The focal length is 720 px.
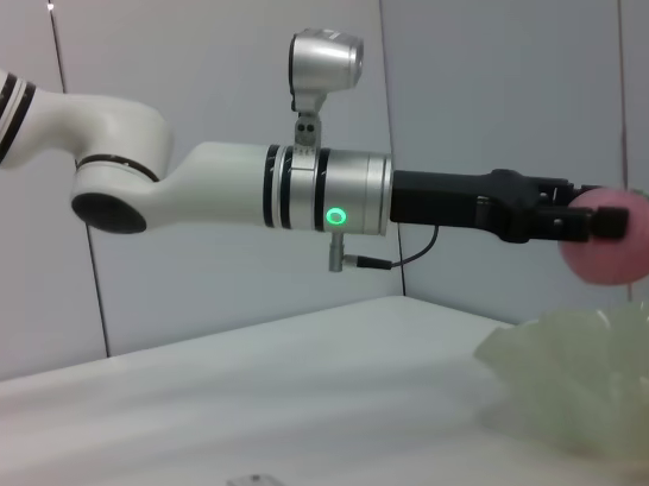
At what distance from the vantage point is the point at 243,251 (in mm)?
912

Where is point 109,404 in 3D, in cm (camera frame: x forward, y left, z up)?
(68.1, 20.1, -15.2)

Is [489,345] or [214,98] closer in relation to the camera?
[489,345]

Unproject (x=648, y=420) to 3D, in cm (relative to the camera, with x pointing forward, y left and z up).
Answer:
(41.2, -18.6, -10.2)

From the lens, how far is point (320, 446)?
21.15 inches

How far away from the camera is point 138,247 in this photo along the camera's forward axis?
858 mm

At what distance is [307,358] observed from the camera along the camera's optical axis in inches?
29.95

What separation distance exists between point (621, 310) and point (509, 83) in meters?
0.276

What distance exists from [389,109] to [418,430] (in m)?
0.543

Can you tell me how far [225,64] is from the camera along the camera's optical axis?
2.884 feet

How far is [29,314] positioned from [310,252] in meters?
0.347

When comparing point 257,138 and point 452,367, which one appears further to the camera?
point 257,138

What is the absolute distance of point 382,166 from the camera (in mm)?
467

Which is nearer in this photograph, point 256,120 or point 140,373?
point 140,373

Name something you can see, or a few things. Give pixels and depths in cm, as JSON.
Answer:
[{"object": "plate", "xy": [591, 372], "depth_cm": 58.2}, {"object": "peach", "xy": [617, 262], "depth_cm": 45.2}]

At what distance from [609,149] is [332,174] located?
310 mm

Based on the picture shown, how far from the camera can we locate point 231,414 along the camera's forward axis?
0.622 metres

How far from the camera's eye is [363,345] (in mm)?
785
